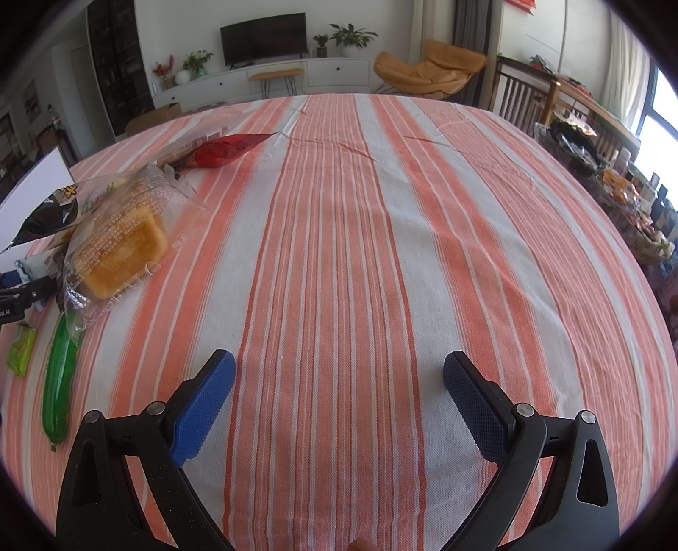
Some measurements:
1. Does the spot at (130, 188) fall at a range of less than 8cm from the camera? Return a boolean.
false
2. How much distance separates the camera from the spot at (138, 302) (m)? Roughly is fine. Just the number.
0.13
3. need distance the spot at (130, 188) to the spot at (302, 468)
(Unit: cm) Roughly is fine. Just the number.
19
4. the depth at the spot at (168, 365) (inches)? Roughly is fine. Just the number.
4
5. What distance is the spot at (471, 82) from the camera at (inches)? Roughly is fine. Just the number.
58
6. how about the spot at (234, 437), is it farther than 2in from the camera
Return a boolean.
true
